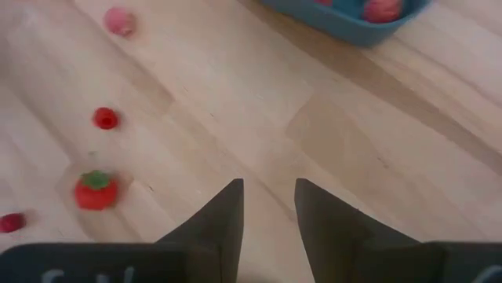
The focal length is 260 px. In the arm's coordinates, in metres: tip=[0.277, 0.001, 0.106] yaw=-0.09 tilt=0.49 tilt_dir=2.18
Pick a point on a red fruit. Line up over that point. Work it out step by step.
Red fruit: pixel (105, 118)
Where the gripper would land: (305, 166)
Error right in the picture ≈ -0.202 m
Error up in the picture ≈ 0.045 m
Picture right, in the arm's axes = (cos(yaw), sin(yaw)) = (cos(-0.09), sin(-0.09)) = (0.996, -0.090)
Picture up, in the arm's axes = (-sin(yaw), cos(yaw)) = (0.090, 0.996)
Move = error right × picture right + error up × picture up = -0.202 × (0.996, -0.090) + 0.045 × (0.090, 0.996) = (-0.197, 0.063) m
Target = tip + move = (0.277, 0.001) + (-0.197, 0.063) = (0.080, 0.064) m
Length of the move = √((-0.197)² + 0.063²) = 0.207 m
Lined up before the move (within 0.02 m)? 0.207 ≥ 0.02, so no
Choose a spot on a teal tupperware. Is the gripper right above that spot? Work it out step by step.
Teal tupperware: pixel (337, 19)
Where the gripper would land: (305, 166)
Error right in the picture ≈ 0.027 m
Error up in the picture ≈ 0.103 m
Picture right, in the arm's axes = (cos(yaw), sin(yaw)) = (cos(-0.09), sin(-0.09)) = (0.996, -0.090)
Picture up, in the arm's axes = (-sin(yaw), cos(yaw)) = (0.090, 0.996)
Move = error right × picture right + error up × picture up = 0.027 × (0.996, -0.090) + 0.103 × (0.090, 0.996) = (0.036, 0.100) m
Target = tip + move = (0.277, 0.001) + (0.036, 0.100) = (0.313, 0.101) m
Length of the move = √(0.036² + 0.100²) = 0.106 m
Lined up (within 0.02 m)? 0.106 ≥ 0.02, so no
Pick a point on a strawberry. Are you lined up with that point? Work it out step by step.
Strawberry: pixel (96, 187)
Where the gripper would land: (305, 166)
Error right in the picture ≈ -0.200 m
Error up in the picture ≈ -0.025 m
Picture right, in the arm's axes = (cos(yaw), sin(yaw)) = (cos(-0.09), sin(-0.09)) = (0.996, -0.090)
Picture up, in the arm's axes = (-sin(yaw), cos(yaw)) = (0.090, 0.996)
Move = error right × picture right + error up × picture up = -0.200 × (0.996, -0.090) + (-0.025) × (0.090, 0.996) = (-0.201, -0.007) m
Target = tip + move = (0.277, 0.001) + (-0.201, -0.007) = (0.076, -0.006) m
Length of the move = √((-0.201)² + (-0.007)²) = 0.201 m
Lined up (within 0.02 m)? 0.201 ≥ 0.02, so no
